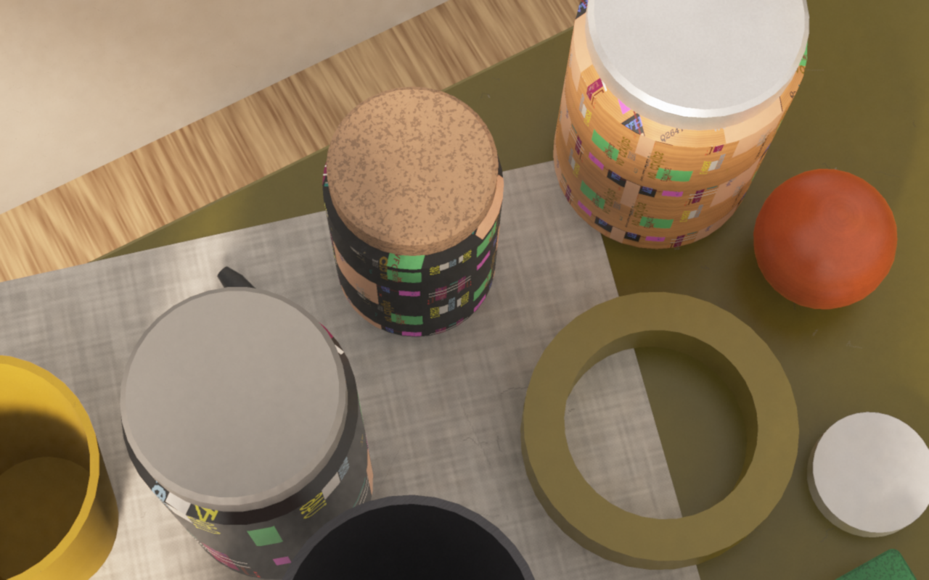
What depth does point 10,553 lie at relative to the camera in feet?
2.031

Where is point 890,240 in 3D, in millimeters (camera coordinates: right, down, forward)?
(167, -20, 622)

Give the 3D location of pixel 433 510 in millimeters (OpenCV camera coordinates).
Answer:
(-10, 73, 523)

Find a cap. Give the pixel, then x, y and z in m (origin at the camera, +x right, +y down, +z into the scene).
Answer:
(869, 474), at (0.161, 0.073, 0.627)

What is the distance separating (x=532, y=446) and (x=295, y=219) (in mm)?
144

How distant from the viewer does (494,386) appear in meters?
0.648

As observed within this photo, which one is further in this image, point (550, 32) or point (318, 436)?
point (550, 32)

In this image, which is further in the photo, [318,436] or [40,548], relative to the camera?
[40,548]

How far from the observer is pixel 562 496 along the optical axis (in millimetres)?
609

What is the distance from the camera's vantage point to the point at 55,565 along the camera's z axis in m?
0.532

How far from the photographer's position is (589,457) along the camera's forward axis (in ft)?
2.096

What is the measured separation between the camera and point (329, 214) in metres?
0.572

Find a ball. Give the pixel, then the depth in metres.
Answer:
(825,238), 0.612 metres

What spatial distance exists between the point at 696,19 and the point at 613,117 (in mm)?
45

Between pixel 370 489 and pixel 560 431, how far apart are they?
7.7 centimetres

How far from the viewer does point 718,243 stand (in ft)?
2.195

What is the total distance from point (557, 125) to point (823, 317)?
137 millimetres

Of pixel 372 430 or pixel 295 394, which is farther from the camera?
pixel 372 430

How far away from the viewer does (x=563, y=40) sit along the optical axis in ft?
2.290
